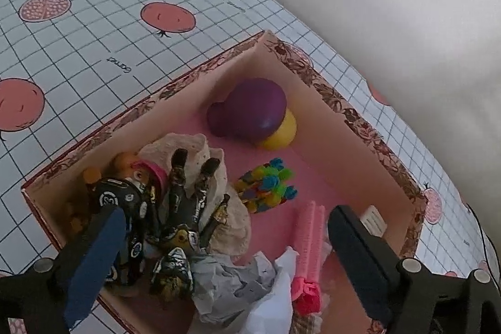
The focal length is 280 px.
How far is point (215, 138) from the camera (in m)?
0.26
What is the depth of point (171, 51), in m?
0.30
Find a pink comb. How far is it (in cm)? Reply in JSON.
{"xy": [308, 237], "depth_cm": 21.3}
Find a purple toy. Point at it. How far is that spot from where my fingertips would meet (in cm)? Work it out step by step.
Where the fingertips would meet: at (223, 205), depth ≈ 13.1 cm
Purple toy: at (255, 106), depth ≈ 22.5 cm
Forward = object depth − fingertip depth = 22.5 − 13.1 = 9.4 cm
Right of the fingertips ≈ 2.5 cm
Down from the fingertips ≈ -5.5 cm
Total distance = √(forward² + right² + down²) = √(9.4² + 2.5² + (-5.5)²) = 11.2 cm
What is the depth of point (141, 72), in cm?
27.3
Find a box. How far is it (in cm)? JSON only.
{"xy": [334, 139], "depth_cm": 24.8}
